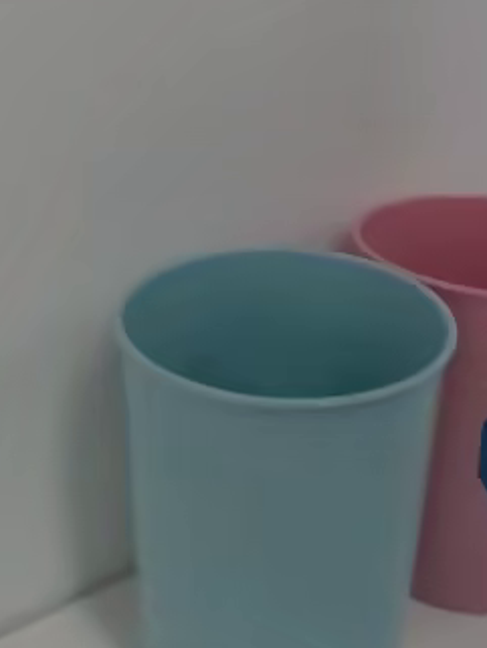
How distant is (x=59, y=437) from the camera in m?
0.455

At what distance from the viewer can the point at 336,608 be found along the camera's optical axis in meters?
0.379

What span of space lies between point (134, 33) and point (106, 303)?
5.80 inches

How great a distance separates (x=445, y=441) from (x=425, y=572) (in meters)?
0.096

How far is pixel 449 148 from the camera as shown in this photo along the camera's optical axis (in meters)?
0.557

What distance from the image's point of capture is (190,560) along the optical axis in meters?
0.374

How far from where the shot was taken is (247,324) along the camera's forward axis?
0.466 metres

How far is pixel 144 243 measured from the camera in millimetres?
439

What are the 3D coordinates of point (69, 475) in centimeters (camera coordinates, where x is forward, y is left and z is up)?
(46.9, 10.1, -8.7)

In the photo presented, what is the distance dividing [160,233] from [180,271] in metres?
0.027

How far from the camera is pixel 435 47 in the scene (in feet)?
1.688

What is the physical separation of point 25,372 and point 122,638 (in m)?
0.176

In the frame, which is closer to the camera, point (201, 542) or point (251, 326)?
point (201, 542)

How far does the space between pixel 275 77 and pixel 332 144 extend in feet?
0.210

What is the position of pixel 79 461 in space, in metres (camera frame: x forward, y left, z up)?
(0.470, 0.096, -0.079)

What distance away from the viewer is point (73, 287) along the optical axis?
424 millimetres

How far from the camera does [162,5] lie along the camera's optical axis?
392 millimetres

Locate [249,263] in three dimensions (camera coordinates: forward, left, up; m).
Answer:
(0.458, -0.003, 0.036)

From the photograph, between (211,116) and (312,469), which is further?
(211,116)

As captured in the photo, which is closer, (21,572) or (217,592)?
(217,592)

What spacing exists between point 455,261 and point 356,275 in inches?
5.71
